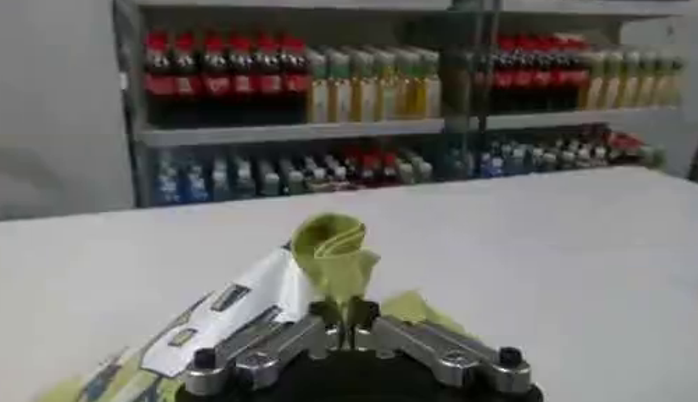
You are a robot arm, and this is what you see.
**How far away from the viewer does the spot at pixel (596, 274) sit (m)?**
0.45

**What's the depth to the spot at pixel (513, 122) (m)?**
1.56

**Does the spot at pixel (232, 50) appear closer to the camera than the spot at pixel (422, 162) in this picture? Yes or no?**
yes

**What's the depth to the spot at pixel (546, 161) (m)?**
1.68

